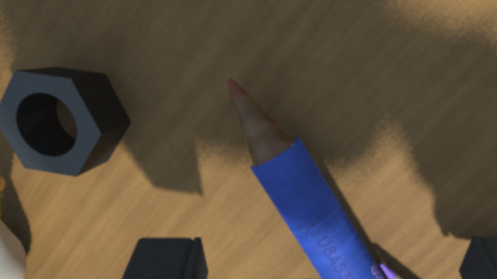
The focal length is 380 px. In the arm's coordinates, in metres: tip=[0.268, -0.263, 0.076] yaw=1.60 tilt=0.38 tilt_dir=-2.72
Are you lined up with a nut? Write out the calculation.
Nut: at (44, 128)
Where the gripper would land: (338, 227)
Offset right in the picture ~ -0.082 m
Offset up in the picture ~ 0.027 m
Picture right, in the arm's axes = (cos(yaw), sin(yaw)) = (cos(1.60), sin(1.60)) = (-0.029, 1.000)
Picture up, in the arm's axes = (-sin(yaw), cos(yaw)) = (-1.000, -0.029)
Move = offset right * picture right + offset up * picture up = -0.082 * (-0.029, 1.000) + 0.027 * (-1.000, -0.029) = (-0.025, -0.083) m
Goal = tip + move = (0.268, -0.263) + (-0.025, -0.083) = (0.243, -0.346) m
Distance to move = sqrt((-0.025)**2 + (-0.083)**2) = 0.087 m
Lined up (within 0.02 m)? 0.087 >= 0.02, so no
